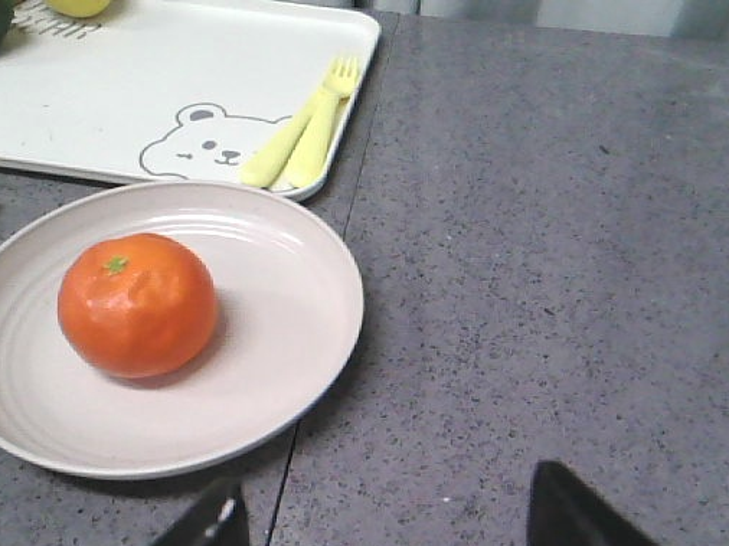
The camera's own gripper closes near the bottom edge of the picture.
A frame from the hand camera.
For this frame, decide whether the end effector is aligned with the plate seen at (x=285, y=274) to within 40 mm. no
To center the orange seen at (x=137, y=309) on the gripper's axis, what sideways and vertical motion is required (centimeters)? left 11.3 cm, then down 3.4 cm
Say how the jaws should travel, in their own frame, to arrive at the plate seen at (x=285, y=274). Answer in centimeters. left 5.6 cm, then down 4.0 cm, then forward 28.9 cm
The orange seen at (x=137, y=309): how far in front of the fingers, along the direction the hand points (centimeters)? approx. 21.0 cm
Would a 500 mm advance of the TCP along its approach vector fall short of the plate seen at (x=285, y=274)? no
